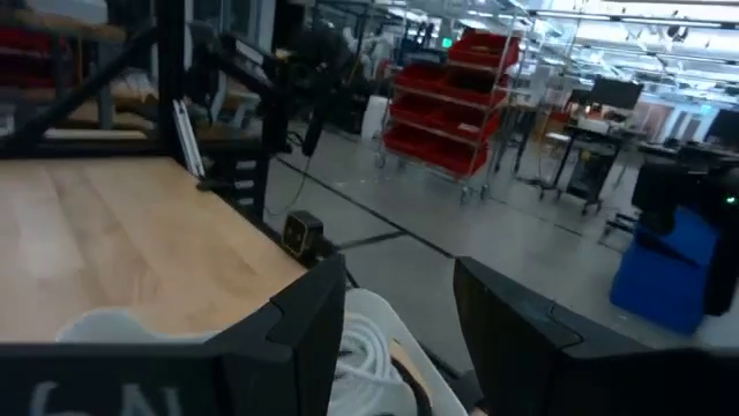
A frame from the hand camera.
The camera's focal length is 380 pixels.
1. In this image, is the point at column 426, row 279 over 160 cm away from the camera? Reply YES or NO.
YES
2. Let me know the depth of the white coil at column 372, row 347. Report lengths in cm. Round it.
That's 21 cm.
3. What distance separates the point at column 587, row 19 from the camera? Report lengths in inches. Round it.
I'd estimate 160 in.
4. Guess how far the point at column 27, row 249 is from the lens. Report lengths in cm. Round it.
The depth is 38 cm.
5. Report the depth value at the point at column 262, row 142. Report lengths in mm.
Its depth is about 888 mm.
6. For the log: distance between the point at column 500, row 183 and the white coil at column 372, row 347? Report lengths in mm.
Somewhere around 4691 mm.
